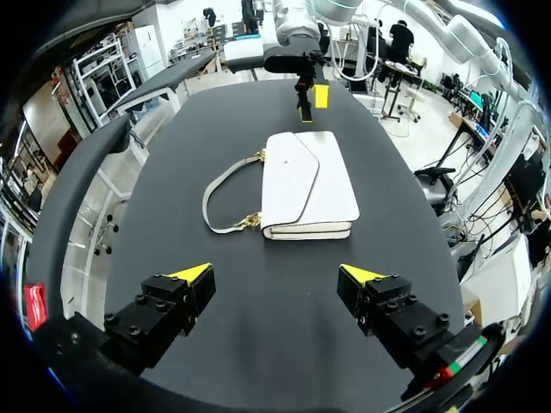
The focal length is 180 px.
Along the camera's viewing axis, the bag at (306,182) is 0.26m out.
Along the viewing axis, pixel (396,127) lies beyond pixel (168,256) by 1.49m.
The picture puts pixel (170,187) at a depth of 0.36m.
In this photo, of pixel (220,293) and pixel (379,103), the more distant one is pixel (379,103).
